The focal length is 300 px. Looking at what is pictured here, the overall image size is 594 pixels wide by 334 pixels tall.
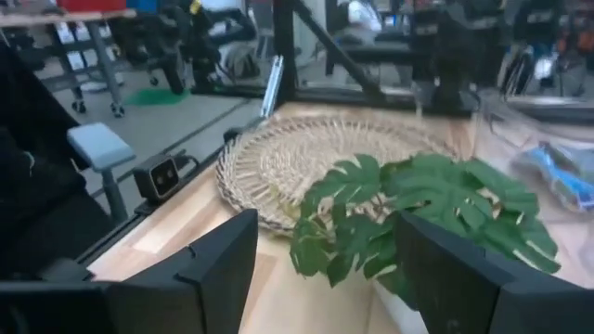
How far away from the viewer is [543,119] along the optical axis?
611 mm

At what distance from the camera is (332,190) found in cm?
24.4

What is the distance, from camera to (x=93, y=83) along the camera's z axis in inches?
148.92

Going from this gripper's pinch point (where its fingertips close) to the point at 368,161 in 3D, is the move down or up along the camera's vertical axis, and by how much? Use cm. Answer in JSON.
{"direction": "up", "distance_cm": 2.4}

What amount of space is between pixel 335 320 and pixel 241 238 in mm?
195

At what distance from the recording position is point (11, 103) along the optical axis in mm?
657

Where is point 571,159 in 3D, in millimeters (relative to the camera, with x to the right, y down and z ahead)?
(368, -13, 403)

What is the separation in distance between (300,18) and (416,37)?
0.984ft

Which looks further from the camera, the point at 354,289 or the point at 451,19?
the point at 451,19

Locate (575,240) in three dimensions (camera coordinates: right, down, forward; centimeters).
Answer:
(28.9, 7.5, 31.1)

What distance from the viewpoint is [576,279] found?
10.63 inches

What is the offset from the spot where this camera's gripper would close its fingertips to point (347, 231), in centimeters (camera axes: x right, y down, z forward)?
(2.6, 2.8, 11.6)

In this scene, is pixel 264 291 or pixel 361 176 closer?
pixel 361 176

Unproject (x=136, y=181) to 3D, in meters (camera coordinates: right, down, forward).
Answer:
(-0.199, 0.016, 0.369)

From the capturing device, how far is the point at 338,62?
68.2cm

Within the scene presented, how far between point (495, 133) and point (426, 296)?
0.388m

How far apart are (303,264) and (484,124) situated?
1.143 ft

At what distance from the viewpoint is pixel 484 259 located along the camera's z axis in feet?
0.226

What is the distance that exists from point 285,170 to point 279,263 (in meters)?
0.176

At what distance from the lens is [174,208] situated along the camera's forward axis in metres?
0.385

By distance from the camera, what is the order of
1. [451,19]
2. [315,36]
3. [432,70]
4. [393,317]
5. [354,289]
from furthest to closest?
[315,36]
[432,70]
[451,19]
[354,289]
[393,317]

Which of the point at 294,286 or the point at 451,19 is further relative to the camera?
the point at 451,19

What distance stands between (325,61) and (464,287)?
0.739 metres

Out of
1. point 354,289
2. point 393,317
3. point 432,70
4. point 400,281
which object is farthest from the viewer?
point 432,70

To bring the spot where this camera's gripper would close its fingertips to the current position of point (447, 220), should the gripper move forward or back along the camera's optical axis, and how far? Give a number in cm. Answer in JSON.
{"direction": "forward", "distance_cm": 4.5}

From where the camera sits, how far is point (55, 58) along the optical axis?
137.20 inches

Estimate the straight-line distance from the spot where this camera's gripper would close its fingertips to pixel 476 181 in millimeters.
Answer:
122
